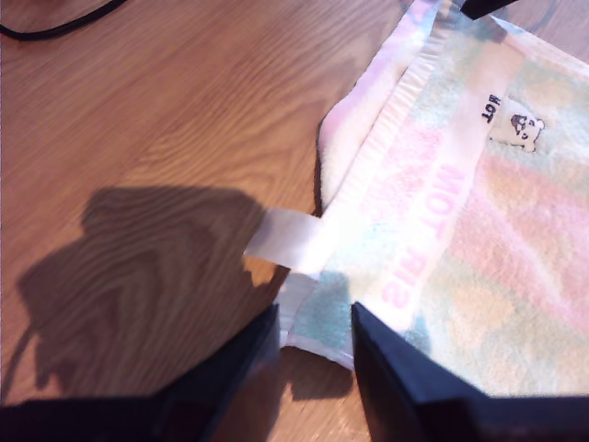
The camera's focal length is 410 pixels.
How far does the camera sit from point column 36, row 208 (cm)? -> 21.6 centimeters
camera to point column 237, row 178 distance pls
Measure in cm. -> 23.0 centimeters
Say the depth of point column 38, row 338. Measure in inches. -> 7.8 inches
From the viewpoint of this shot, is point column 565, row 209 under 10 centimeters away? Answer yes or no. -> No
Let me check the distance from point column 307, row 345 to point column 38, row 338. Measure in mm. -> 128 millimeters
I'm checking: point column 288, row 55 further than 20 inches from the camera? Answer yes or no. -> No
